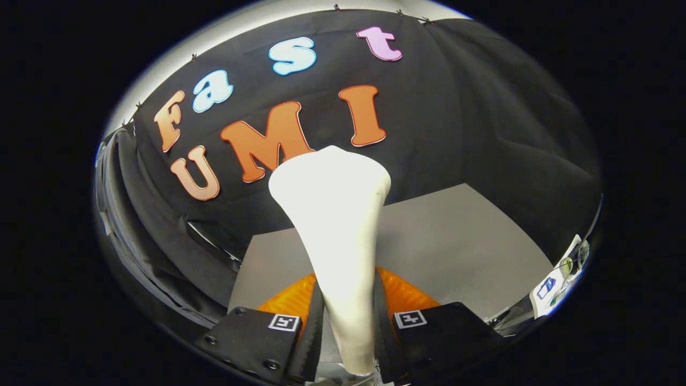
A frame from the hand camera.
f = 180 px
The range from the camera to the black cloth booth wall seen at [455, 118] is 75.4 centimetres.
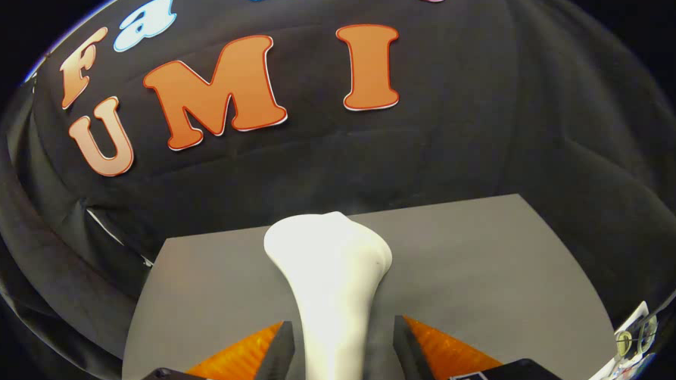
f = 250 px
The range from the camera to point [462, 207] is 29.9 centimetres.
